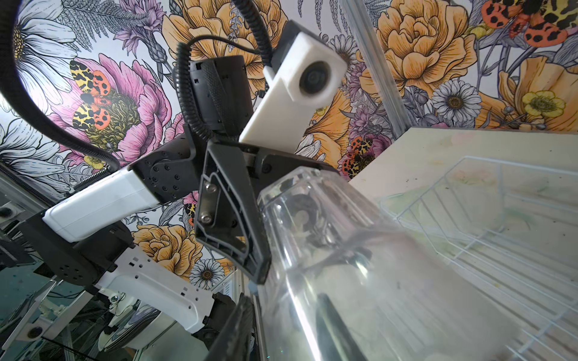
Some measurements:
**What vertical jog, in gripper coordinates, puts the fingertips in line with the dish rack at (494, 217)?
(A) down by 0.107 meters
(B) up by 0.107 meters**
A

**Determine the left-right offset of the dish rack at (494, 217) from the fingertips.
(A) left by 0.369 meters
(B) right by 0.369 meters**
B

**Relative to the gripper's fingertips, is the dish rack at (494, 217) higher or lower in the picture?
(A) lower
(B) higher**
B

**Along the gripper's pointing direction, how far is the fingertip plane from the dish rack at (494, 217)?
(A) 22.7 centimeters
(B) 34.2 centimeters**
A

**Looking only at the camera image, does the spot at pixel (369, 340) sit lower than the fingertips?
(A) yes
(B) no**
A

